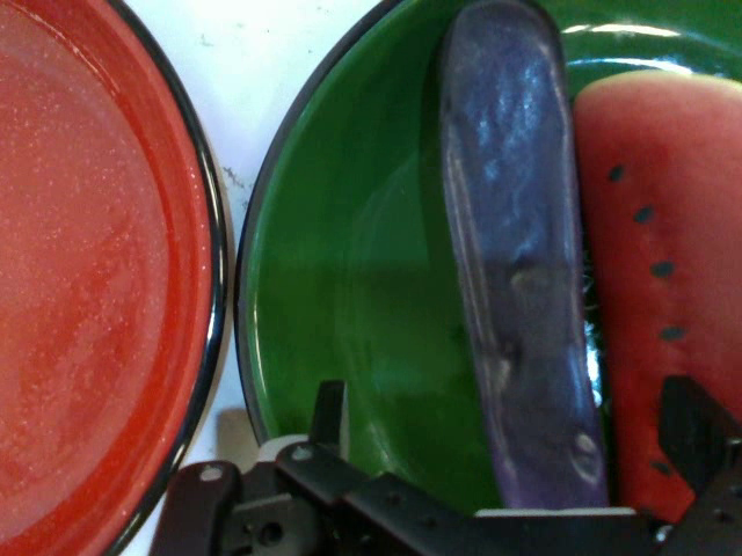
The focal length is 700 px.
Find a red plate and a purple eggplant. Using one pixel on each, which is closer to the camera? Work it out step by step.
Red plate: pixel (93, 265), depth ≈ 24.1 cm
Purple eggplant: pixel (516, 265), depth ≈ 19.2 cm
Comparison: 19.2 < 24.1
Answer: purple eggplant
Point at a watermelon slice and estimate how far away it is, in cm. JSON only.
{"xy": [661, 265], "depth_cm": 19.6}
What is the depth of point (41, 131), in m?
0.247
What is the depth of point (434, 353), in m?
0.229
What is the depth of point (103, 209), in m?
0.243
